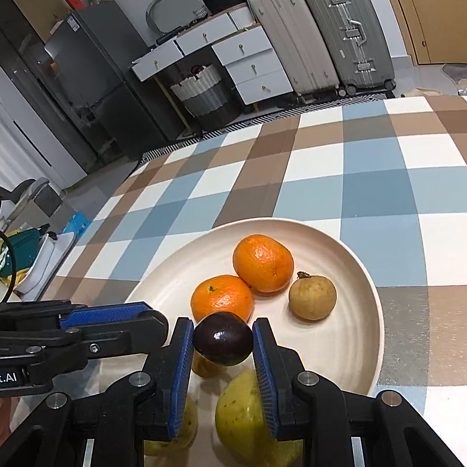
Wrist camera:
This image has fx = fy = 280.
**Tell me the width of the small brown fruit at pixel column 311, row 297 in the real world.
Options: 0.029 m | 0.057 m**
0.029 m

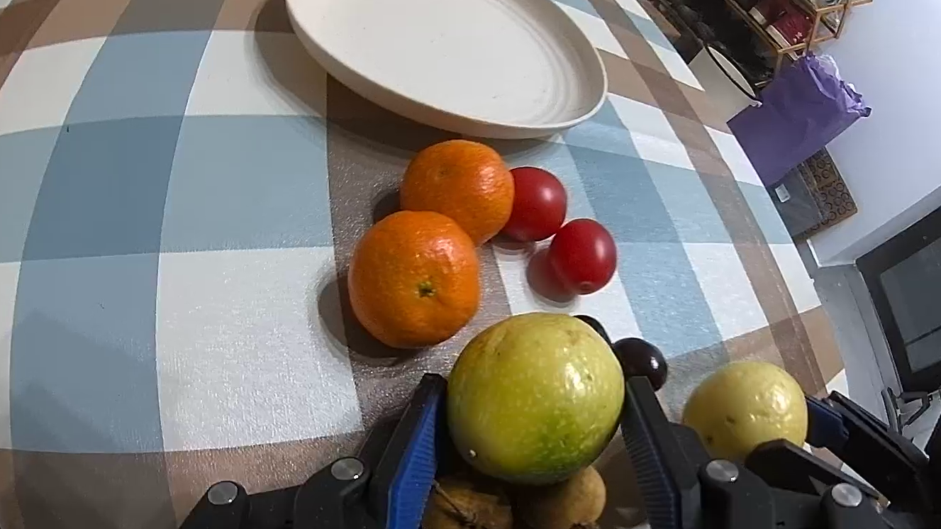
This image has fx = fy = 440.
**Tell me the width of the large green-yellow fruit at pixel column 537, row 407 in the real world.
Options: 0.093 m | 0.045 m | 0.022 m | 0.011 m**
0.045 m

